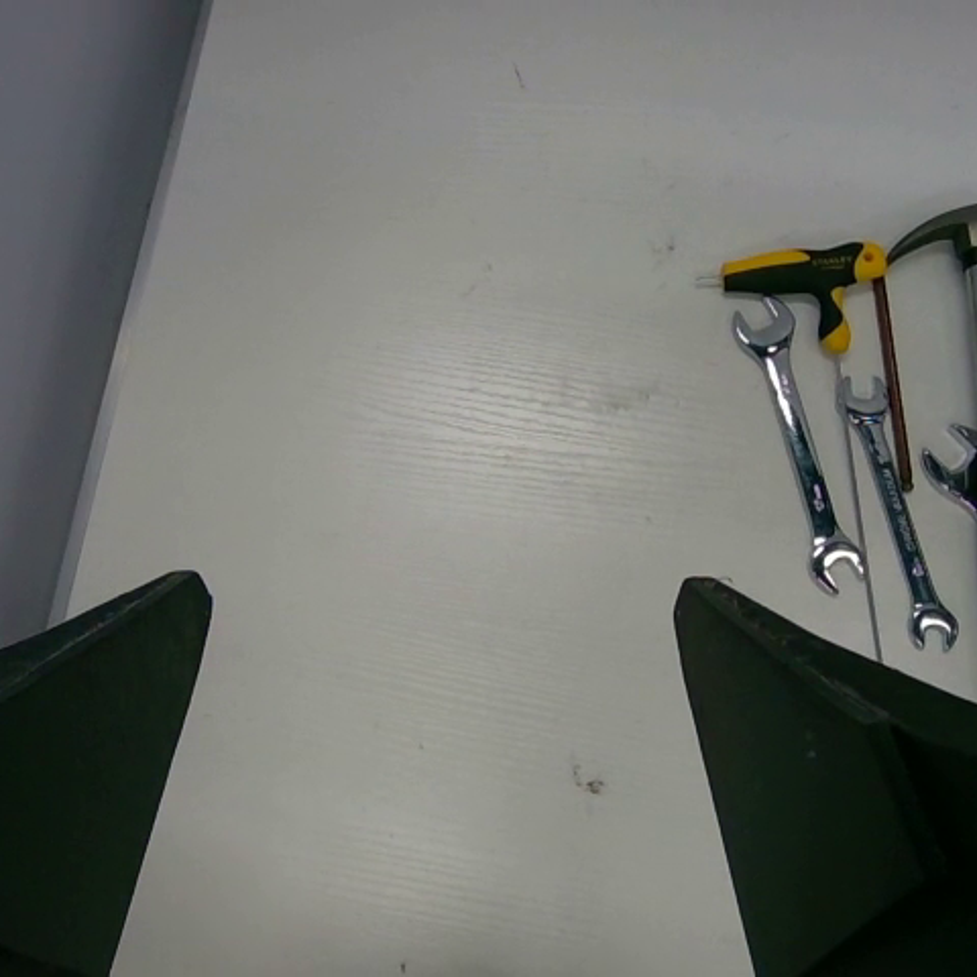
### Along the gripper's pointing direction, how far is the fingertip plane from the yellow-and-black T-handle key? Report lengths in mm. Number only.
255

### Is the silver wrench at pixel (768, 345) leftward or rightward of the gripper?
right

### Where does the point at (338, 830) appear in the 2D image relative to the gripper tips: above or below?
below

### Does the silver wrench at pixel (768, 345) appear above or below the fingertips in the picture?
above

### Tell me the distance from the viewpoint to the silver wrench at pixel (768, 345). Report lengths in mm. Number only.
396

